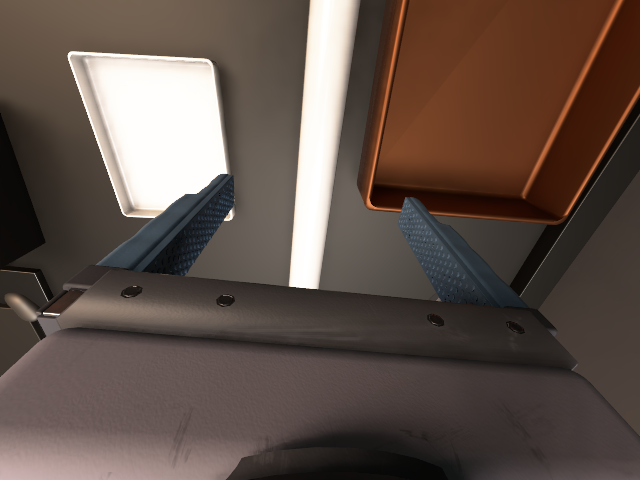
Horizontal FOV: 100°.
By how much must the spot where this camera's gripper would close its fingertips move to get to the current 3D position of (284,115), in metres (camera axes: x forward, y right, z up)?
(0.142, -0.046, 0.132)

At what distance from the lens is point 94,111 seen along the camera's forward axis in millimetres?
332

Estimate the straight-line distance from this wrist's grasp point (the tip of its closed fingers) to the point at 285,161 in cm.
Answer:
19.6

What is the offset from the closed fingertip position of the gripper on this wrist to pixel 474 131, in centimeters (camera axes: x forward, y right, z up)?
(14.6, 20.4, 11.3)

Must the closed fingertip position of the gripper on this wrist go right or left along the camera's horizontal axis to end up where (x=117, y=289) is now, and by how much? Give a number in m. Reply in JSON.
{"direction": "left", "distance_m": 0.053}

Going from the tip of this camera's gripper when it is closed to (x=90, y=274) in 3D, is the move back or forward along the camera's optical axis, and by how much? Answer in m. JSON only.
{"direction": "back", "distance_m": 0.120}

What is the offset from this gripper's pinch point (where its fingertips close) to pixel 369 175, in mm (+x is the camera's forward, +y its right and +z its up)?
(103, 58, 44)

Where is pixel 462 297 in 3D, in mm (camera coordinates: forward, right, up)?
(122, 65, -26)

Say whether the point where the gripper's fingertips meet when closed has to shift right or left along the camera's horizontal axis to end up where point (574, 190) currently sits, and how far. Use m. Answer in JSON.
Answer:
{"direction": "right", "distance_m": 0.308}

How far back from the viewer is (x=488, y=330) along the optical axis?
0.07 metres

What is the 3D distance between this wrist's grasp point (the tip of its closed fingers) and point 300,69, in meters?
0.21

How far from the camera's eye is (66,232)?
1.415 ft

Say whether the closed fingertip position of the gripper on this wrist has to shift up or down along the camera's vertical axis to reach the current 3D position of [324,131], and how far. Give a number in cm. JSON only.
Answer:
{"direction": "up", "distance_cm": 9.6}

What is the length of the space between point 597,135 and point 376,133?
0.830 feet

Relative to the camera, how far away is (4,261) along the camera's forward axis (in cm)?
38.0

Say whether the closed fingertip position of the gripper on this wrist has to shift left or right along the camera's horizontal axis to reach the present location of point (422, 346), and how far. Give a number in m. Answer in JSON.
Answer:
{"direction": "right", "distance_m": 0.026}

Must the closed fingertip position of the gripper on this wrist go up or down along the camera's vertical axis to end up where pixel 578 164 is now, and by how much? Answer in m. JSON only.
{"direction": "up", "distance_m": 0.060}

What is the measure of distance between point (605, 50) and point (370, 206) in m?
0.31

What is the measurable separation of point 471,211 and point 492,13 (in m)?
0.22

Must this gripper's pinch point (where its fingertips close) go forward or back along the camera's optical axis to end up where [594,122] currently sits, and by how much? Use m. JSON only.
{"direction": "forward", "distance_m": 0.100}
